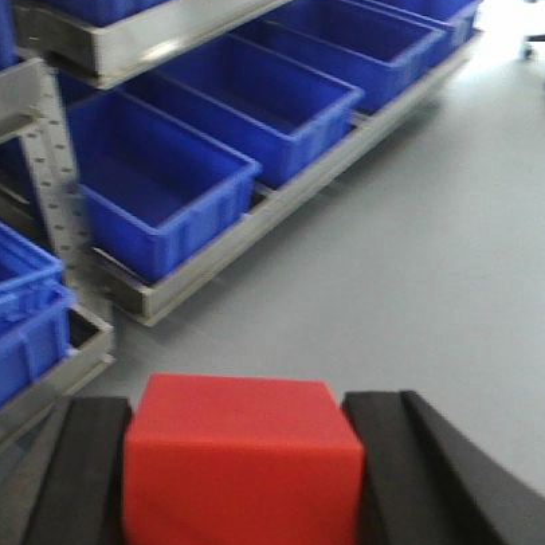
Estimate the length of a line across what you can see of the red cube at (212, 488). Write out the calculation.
Physical size ≈ 3.3 cm
Edge pixels: (124, 488), (360, 488)
Size in pixels = 360 - 124 = 236 px
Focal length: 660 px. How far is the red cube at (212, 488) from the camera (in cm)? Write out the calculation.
Depth = focal length × physical size / size in pixels = 660 × 3.3 / 236 = 9.2 cm
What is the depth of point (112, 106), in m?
1.690
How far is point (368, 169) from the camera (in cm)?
217.3
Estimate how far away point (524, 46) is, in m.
2.839
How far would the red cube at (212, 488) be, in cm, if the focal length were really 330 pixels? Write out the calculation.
Depth = focal length × physical size / size in pixels = 330 × 3.3 / 236 = 4.6 cm
